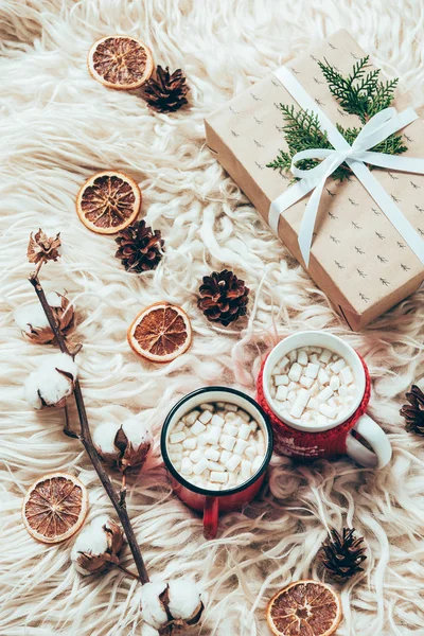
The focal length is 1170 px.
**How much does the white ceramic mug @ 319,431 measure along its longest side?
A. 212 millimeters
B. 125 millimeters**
B

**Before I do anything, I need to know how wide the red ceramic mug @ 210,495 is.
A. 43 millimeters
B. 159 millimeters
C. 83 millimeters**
C

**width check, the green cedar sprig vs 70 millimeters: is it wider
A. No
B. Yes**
B

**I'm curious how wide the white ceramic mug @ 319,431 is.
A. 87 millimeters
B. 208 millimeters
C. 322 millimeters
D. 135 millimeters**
A

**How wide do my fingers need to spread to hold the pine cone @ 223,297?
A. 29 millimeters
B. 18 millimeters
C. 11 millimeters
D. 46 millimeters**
D

